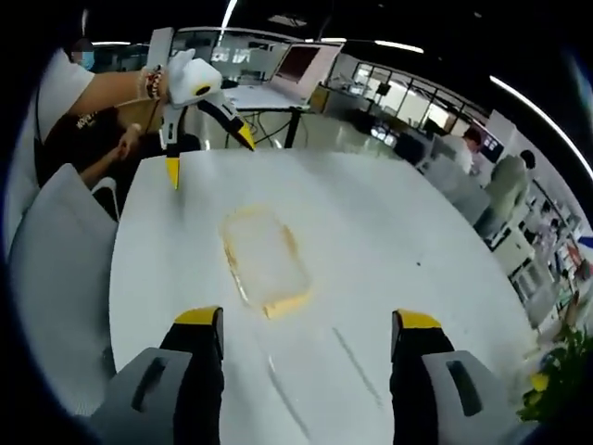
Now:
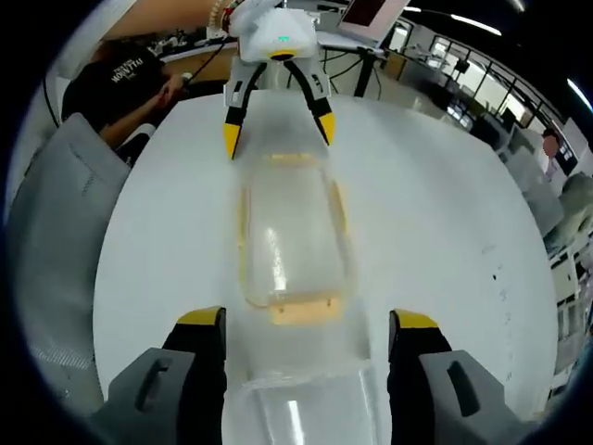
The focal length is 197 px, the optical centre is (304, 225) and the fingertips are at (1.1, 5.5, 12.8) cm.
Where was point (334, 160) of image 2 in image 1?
[281, 209]
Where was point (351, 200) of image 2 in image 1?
[299, 236]
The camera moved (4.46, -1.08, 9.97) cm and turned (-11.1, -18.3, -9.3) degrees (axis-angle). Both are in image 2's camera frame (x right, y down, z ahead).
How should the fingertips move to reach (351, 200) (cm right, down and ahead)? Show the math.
Same point in image 1: (299, 236)
Lens distortion: too large to triangulate
Estimated depth ≈ 23.6 cm
Right of the camera ≈ 5.9 cm
Down from the camera ≈ -3.1 cm
Offset = (right, down, depth) − fingertips = (5.9, -3.1, 23.6) − (1.1, 5.5, 12.8) = (4.8, -8.6, 10.8) cm
Between the fingers? no
